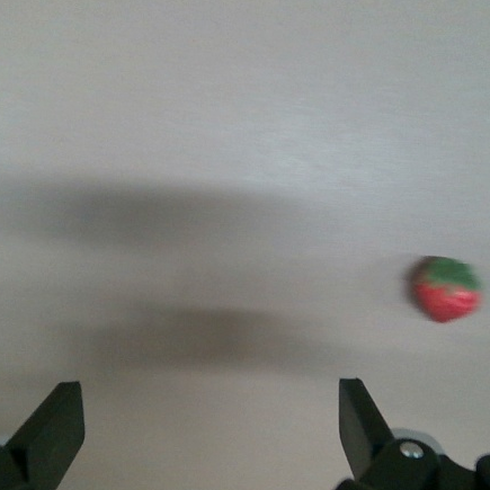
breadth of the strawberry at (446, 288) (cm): 3.2
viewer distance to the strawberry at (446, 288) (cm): 22.5
